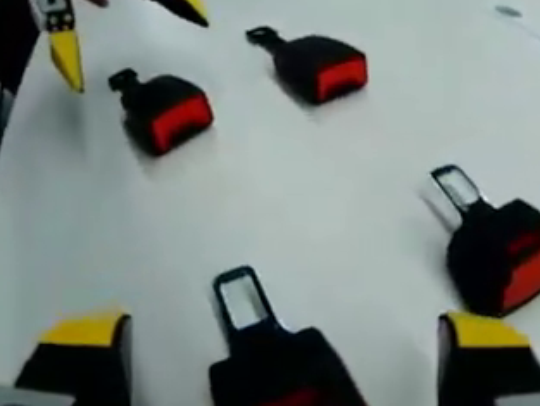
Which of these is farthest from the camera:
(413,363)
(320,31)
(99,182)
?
(320,31)

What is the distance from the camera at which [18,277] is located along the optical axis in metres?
0.183

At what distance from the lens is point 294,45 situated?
26.7 cm

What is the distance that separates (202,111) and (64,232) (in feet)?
0.398

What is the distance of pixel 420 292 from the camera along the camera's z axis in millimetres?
153

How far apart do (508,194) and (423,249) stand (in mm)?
68

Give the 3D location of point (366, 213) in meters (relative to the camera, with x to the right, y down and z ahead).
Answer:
(0.051, 0.006, 0.187)

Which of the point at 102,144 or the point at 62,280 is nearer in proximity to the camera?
the point at 62,280

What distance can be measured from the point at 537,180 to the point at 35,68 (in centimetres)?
56.5

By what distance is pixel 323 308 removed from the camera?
6.16 inches

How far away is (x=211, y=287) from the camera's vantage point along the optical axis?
17.0cm

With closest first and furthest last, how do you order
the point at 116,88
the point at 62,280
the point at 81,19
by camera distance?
1. the point at 62,280
2. the point at 116,88
3. the point at 81,19

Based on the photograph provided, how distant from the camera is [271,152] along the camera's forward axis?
226 millimetres

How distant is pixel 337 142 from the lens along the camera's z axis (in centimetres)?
22.5

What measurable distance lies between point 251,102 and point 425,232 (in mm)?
160

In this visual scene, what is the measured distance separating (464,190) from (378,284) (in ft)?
0.223

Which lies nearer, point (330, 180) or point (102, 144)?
point (330, 180)

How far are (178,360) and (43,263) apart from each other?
109mm

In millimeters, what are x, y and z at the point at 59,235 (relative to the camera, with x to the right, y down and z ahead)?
(-132, 24, 202)

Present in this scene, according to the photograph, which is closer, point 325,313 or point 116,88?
point 325,313

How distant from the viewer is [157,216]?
0.203 metres

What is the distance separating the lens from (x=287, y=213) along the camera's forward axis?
194 millimetres

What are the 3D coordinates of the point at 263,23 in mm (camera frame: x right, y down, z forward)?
(-8, -198, 369)
